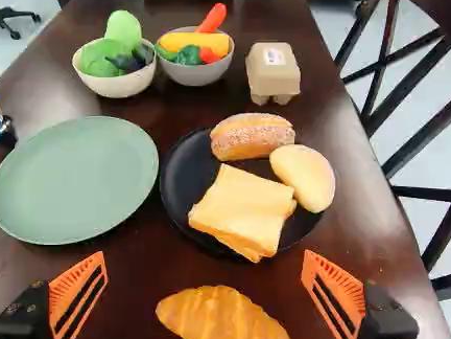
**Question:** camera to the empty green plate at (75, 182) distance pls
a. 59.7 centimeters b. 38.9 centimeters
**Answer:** b.

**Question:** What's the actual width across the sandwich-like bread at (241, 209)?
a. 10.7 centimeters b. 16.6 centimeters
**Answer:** a.

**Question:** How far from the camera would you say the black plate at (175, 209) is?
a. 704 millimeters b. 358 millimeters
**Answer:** b.

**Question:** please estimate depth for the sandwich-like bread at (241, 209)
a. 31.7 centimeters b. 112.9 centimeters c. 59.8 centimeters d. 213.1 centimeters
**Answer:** a.

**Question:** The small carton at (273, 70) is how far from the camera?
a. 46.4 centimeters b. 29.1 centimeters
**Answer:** a.

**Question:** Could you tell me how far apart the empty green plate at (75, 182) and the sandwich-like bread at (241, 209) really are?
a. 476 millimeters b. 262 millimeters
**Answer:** b.

